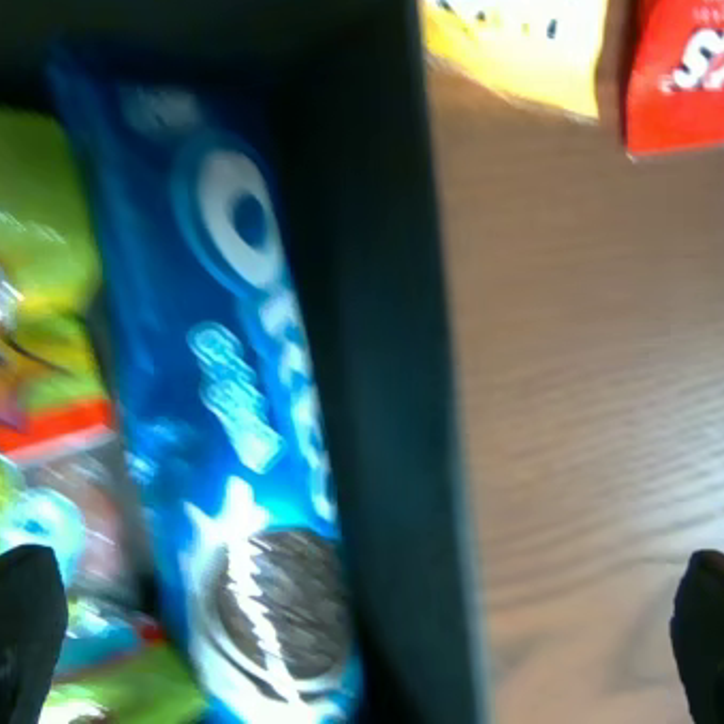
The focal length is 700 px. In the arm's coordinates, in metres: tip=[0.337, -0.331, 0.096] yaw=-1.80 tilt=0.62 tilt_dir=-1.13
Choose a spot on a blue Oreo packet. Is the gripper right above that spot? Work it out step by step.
Blue Oreo packet: pixel (214, 385)
Spot straight below the gripper: (220, 475)
Gap right in the picture ~ -0.001 m
Gap up in the picture ~ 0.019 m
Picture right, in the arm's axes = (cos(yaw), sin(yaw)) = (cos(-1.80), sin(-1.80)) = (-0.227, -0.974)
Picture up, in the arm's axes = (-sin(yaw), cos(yaw)) = (0.974, -0.227)
Move = gap right * picture right + gap up * picture up = -0.001 * (-0.227, -0.974) + 0.019 * (0.974, -0.227) = (0.019, -0.003) m
New position = tip + move = (0.337, -0.331) + (0.019, -0.003) = (0.356, -0.334) m
Length of the move = sqrt(0.019**2 + (-0.003)**2) = 0.019 m
Lined up (within 0.02 m)? 0.019 < 0.02, so yes
